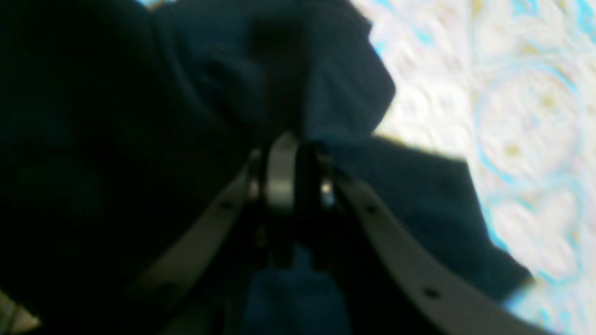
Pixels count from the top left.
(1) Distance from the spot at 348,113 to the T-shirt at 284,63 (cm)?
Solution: 4.6 cm.
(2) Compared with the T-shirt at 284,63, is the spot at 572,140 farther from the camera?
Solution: Yep.
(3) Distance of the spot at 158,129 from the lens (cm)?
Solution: 16.1 cm.
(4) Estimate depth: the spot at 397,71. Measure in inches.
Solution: 8.3 in.
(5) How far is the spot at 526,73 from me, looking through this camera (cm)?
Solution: 22.6 cm.
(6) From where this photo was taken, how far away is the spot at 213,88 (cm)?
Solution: 16.3 cm.
